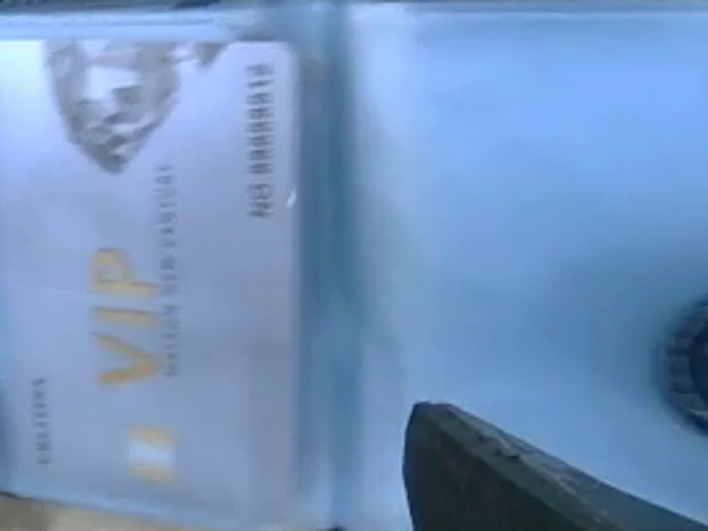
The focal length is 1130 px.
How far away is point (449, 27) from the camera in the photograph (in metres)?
0.17

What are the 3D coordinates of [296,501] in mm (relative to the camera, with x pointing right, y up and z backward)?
(-11, -42, -202)

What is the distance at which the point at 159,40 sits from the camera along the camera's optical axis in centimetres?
17.8

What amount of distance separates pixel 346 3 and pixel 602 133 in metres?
0.04

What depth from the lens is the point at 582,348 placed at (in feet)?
0.61

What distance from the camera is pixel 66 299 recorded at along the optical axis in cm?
19.6

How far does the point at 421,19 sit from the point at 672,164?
0.04 m

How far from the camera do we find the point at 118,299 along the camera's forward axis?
19.4 centimetres

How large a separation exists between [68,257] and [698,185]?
0.326 ft

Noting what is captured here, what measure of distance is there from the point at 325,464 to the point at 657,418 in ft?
0.18

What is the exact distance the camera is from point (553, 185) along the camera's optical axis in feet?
0.58

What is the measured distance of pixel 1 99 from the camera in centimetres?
18.5

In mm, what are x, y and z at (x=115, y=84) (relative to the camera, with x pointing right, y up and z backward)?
(-39, 30, -181)

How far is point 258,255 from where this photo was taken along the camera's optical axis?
187 mm

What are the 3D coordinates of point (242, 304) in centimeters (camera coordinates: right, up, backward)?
(-1.9, -0.7, -19.1)

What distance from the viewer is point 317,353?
0.639 feet

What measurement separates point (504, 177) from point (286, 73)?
0.04 metres

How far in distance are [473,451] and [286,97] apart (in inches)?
2.78
